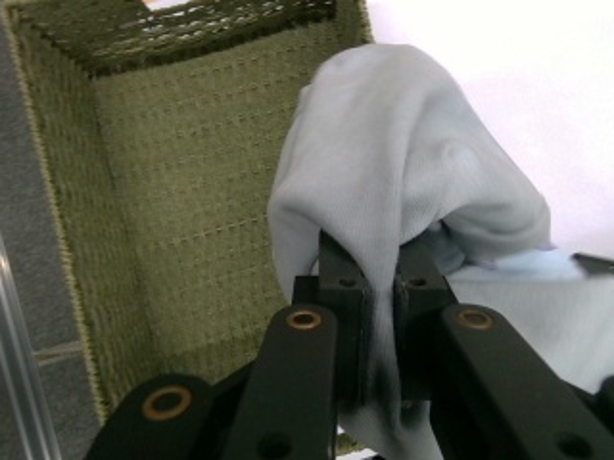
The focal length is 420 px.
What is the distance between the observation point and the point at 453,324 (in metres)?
0.071

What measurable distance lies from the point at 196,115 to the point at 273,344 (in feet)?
1.242

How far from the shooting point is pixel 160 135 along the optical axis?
409 millimetres

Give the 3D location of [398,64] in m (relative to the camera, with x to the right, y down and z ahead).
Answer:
(0.029, -0.052, 0.130)

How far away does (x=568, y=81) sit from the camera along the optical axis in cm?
41.2

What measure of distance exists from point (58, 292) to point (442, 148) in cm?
119.6

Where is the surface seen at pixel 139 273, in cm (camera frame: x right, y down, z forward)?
(-16.2, 4.2, 40.7)

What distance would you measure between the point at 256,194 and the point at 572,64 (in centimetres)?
34.8

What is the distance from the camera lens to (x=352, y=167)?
9.8 cm

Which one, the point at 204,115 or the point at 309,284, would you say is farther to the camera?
the point at 204,115

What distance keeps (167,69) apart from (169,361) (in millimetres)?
284

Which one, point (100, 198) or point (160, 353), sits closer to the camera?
point (100, 198)

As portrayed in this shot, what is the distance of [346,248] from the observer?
94 mm

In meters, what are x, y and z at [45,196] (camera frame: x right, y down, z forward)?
(-0.674, -0.087, 1.086)

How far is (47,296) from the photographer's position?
1.080 metres

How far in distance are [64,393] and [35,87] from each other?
3.364 feet

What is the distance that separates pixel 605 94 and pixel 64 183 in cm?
50.9

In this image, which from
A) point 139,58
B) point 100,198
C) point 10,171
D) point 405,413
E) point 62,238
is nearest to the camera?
point 405,413

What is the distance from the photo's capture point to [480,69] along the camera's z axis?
0.413m

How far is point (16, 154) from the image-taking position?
1.088 metres

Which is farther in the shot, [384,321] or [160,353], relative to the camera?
[160,353]

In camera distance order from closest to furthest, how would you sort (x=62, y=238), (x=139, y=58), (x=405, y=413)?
(x=405, y=413) < (x=62, y=238) < (x=139, y=58)

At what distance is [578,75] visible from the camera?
412 millimetres
